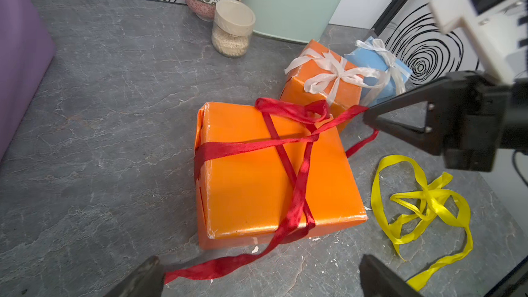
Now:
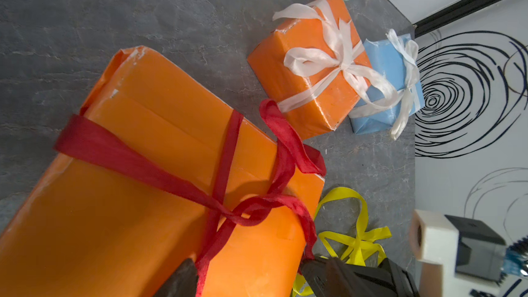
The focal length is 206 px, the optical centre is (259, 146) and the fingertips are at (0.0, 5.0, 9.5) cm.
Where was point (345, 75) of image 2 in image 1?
[344, 79]
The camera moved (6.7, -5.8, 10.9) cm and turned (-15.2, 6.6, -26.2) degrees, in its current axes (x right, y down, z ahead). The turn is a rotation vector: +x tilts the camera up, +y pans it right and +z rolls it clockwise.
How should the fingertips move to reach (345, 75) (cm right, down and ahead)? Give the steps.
Same point in image 1: (344, 79)
Lens distortion: small, but non-square pixels can throw off triangulation
Depth: about 26.7 cm
Right of the camera: about 11.1 cm
Down from the camera: about -8.7 cm
Offset = (right, down, depth) - fingertips = (11.1, -8.7, 26.7) - (0.0, 5.0, 9.5) = (11.1, -13.7, 17.2) cm
Would the fingertips close on that exact spot? no
